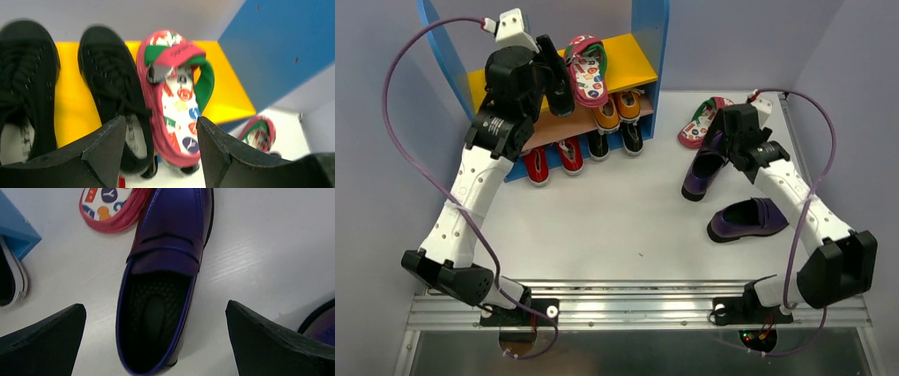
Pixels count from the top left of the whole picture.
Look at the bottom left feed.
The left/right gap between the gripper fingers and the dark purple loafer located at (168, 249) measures 1.1 centimeters to the right.
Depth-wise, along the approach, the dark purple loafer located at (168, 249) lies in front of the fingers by 10.8 centimeters.
